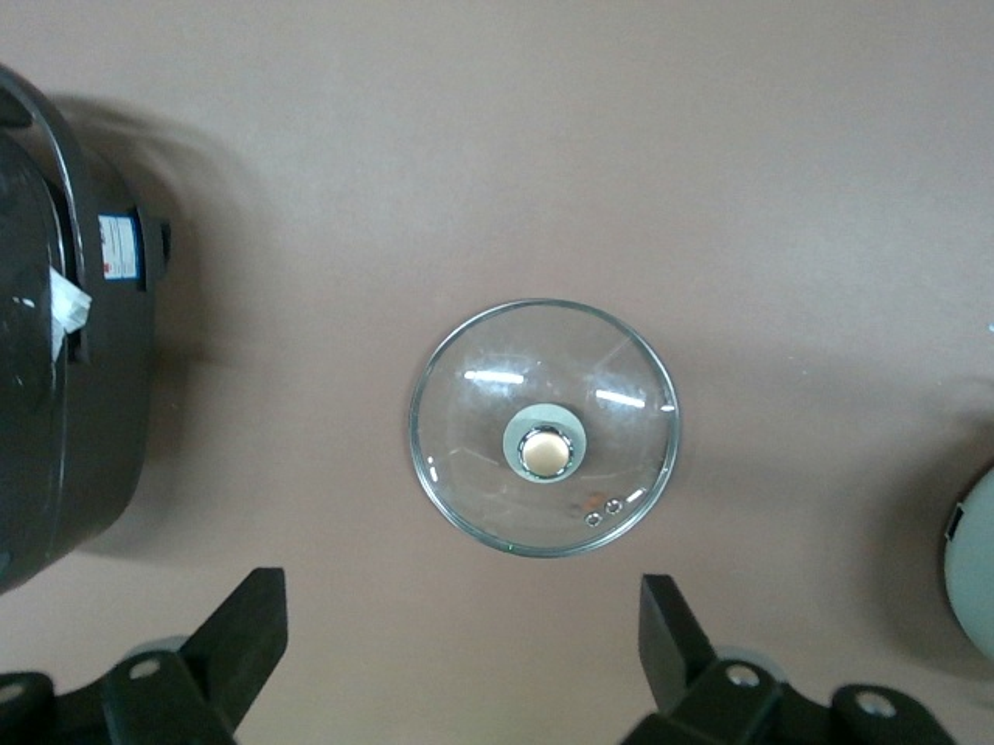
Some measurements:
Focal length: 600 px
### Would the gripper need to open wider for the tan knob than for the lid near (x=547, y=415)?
no

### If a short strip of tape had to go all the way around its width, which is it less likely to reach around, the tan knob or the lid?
the lid

